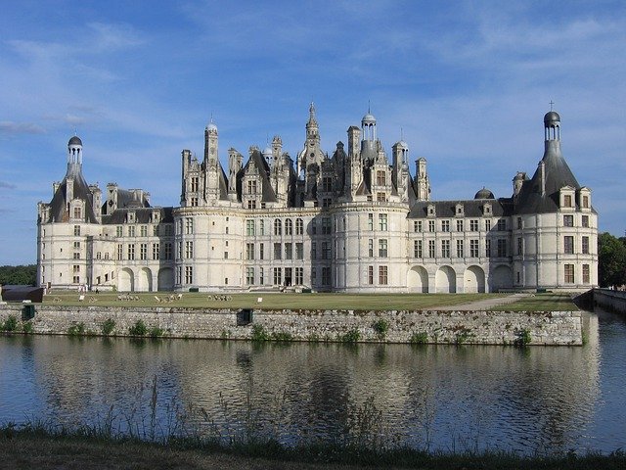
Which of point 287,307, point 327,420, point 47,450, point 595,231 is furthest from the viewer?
point 595,231

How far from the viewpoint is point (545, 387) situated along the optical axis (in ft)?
87.2

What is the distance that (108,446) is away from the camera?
15414 millimetres

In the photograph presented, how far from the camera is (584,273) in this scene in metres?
70.4

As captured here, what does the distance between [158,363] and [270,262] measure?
47.5 m

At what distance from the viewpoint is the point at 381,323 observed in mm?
38969

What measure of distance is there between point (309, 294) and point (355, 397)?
4260 centimetres

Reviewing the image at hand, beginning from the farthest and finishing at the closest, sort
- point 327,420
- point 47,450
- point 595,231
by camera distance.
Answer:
point 595,231 > point 327,420 > point 47,450

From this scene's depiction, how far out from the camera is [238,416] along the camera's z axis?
875 inches

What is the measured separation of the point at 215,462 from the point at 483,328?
84.6 feet

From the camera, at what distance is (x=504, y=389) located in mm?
26219

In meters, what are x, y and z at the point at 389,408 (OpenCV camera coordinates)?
(2.36, 5.35, 23.14)

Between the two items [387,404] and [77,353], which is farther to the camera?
[77,353]

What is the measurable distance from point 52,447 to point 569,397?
17.2 m

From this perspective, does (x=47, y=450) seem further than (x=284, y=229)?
No

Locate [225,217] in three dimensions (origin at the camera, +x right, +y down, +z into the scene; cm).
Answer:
(-914, -179, 7850)

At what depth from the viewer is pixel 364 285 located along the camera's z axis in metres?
71.9

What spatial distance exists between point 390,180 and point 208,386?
161 ft

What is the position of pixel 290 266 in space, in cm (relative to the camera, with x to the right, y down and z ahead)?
(-243, 336, 7938)

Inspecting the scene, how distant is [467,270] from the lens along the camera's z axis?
76125 mm

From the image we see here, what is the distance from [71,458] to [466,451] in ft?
28.3

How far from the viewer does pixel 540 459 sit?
610 inches

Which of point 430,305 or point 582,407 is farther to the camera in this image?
point 430,305
